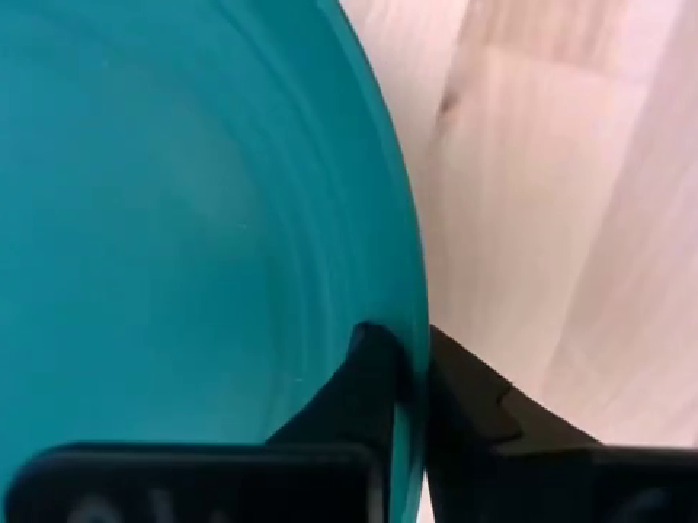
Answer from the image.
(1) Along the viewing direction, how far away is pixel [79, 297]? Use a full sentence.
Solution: The distance from the camera to pixel [79, 297] is 13.3 cm.
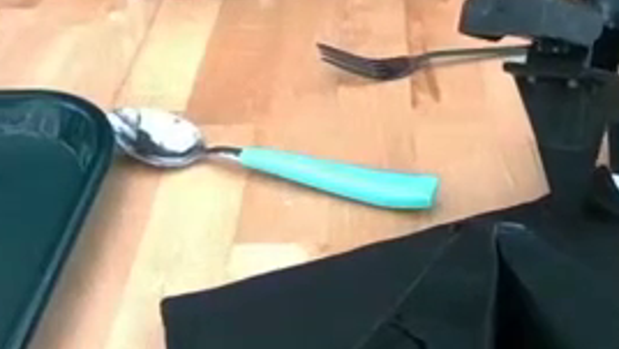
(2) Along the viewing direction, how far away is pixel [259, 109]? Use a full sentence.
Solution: The distance from the camera to pixel [259, 109] is 47.2 cm.
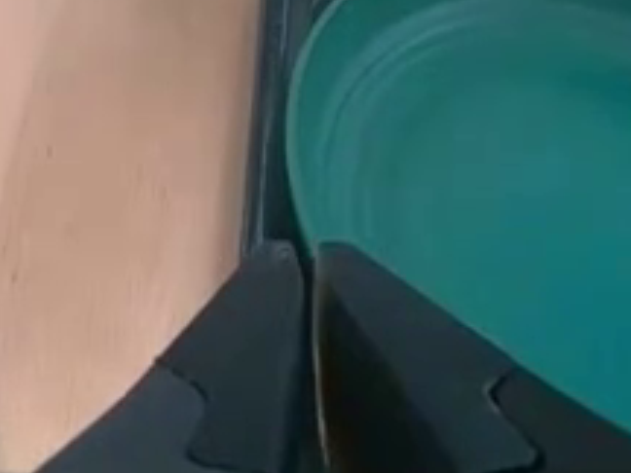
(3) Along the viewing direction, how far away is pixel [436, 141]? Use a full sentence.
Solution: The distance from the camera to pixel [436, 141] is 32.0 cm.
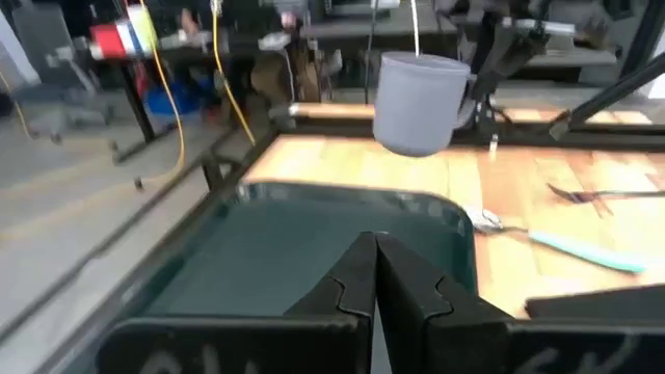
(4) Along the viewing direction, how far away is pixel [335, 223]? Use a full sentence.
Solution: The distance from the camera to pixel [335, 223] is 45.4 cm.
